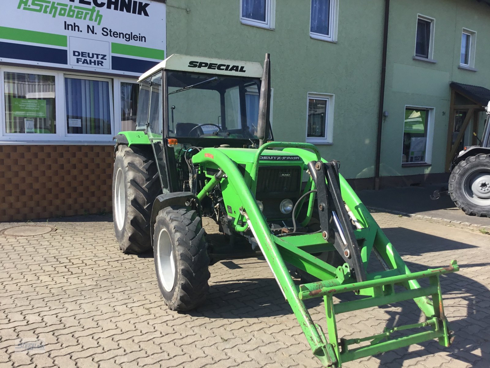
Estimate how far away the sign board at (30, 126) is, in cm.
666.6
